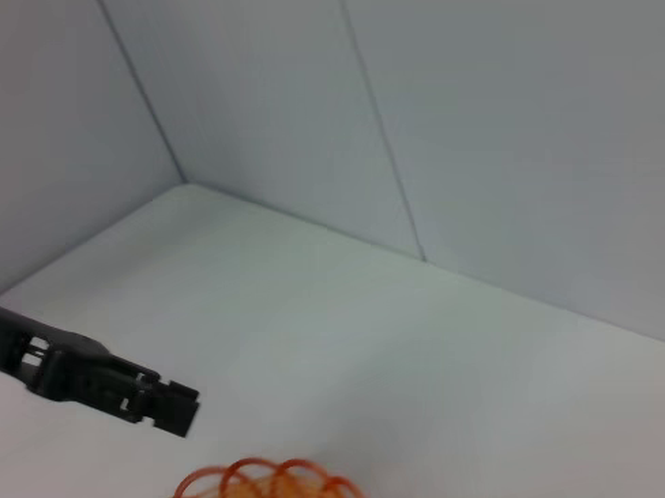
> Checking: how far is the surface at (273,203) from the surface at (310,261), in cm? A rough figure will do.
About 11 cm
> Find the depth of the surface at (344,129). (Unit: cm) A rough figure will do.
About 60 cm
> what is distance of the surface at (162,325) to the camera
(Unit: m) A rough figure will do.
About 0.68 m
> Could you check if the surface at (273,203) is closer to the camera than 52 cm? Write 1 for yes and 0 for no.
0
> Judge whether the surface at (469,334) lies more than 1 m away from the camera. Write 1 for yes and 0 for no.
0
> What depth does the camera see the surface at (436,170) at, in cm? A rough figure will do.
About 54 cm
